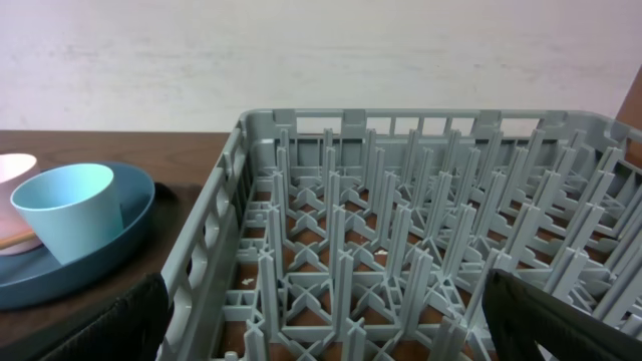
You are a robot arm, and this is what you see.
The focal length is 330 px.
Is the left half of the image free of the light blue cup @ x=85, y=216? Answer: no
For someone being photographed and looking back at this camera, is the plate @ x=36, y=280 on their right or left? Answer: right
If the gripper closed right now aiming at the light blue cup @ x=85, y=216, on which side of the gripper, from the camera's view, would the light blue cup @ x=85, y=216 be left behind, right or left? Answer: left
